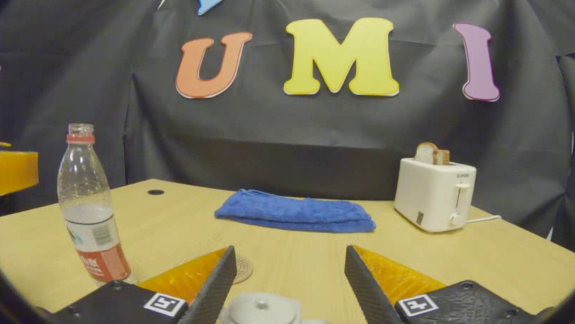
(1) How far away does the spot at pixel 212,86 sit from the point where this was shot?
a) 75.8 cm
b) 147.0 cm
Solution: a
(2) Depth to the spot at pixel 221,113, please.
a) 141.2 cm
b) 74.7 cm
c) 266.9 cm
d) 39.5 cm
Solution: b
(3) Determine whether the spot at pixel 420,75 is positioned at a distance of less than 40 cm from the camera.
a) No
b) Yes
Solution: a
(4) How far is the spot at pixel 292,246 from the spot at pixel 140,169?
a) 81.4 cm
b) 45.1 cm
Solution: a
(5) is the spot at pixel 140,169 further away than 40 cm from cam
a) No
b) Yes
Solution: b
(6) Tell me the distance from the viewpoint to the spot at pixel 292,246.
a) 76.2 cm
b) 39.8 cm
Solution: b
